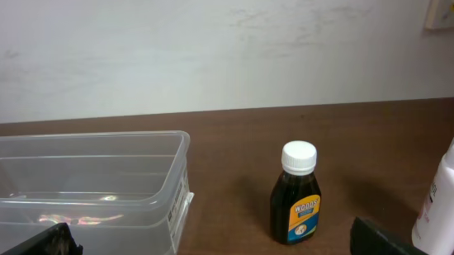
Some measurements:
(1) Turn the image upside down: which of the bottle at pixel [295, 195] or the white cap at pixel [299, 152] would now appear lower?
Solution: the white cap
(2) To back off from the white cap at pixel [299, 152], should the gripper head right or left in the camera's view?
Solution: left
